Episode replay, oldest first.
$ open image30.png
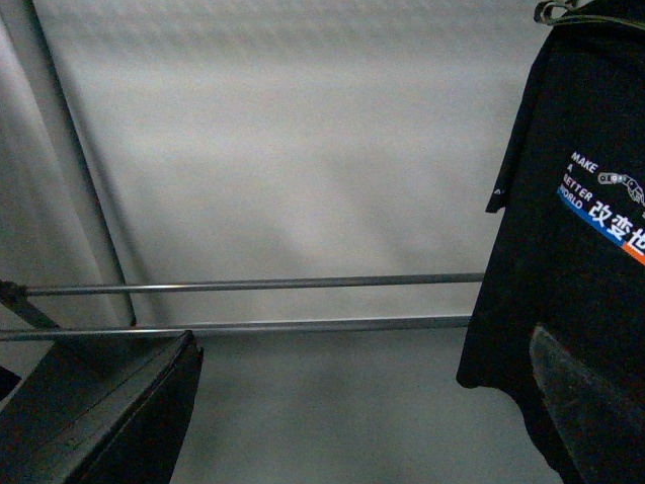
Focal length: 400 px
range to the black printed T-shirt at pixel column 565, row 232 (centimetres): 61.2
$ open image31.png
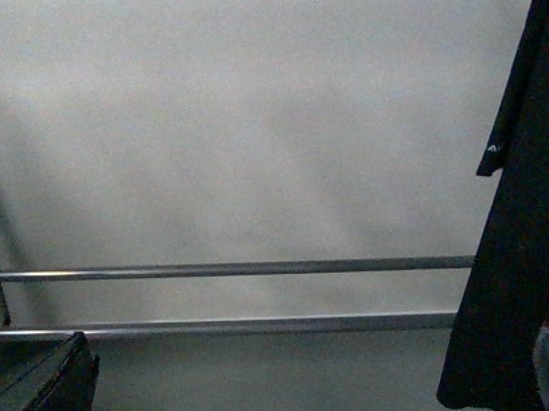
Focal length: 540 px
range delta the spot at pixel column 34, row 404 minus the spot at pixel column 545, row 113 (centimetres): -55.5
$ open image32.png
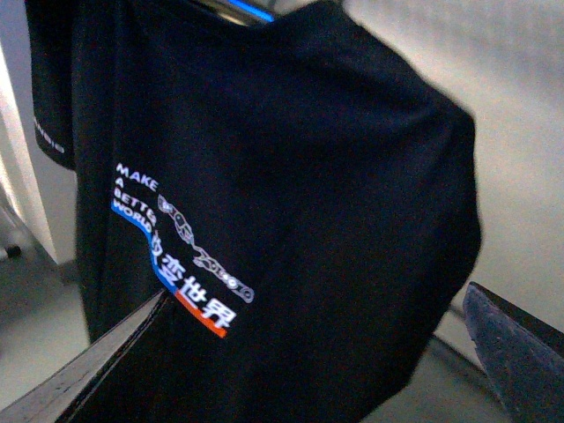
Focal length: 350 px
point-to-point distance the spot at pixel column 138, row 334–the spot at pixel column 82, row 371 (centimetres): 1.4
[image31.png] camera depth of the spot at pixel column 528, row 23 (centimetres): 61.9
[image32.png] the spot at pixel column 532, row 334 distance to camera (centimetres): 7.7
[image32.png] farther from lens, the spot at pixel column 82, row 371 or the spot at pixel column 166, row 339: spot at pixel column 166, row 339
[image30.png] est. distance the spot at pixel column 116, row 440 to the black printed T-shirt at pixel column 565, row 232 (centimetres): 68.1
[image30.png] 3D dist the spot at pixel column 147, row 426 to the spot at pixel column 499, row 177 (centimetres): 69.7
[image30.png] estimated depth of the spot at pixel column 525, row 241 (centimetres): 67.7
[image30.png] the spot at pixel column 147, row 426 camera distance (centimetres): 7.5
